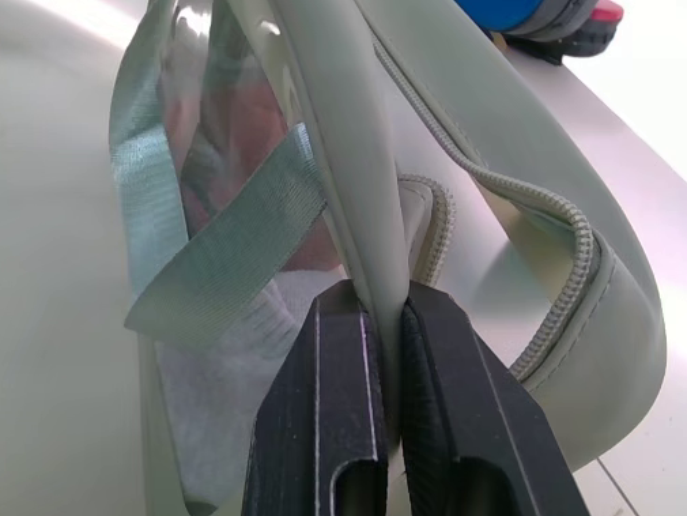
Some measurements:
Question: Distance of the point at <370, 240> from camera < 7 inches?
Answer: Yes.

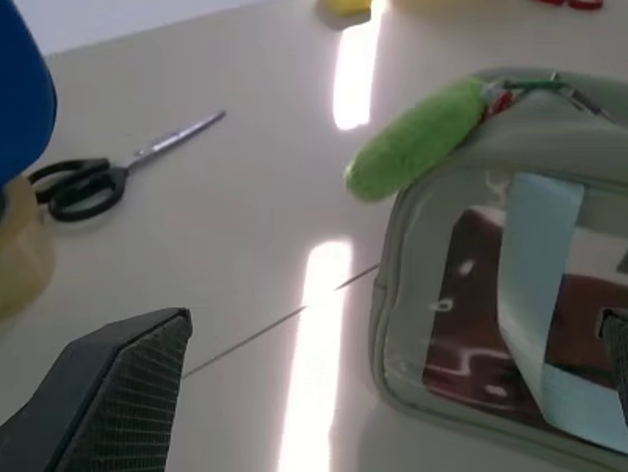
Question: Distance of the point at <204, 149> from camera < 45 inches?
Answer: Yes.

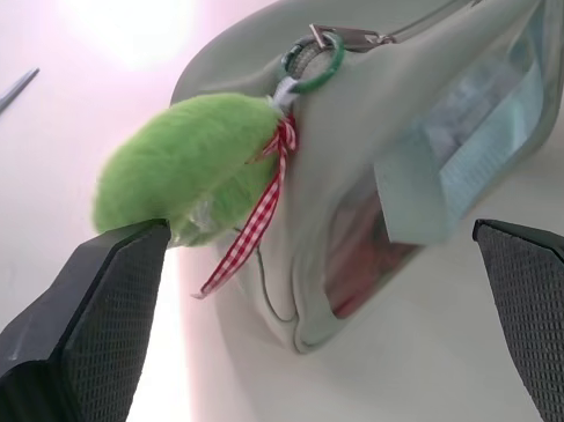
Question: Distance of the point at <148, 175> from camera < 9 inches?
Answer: Yes.

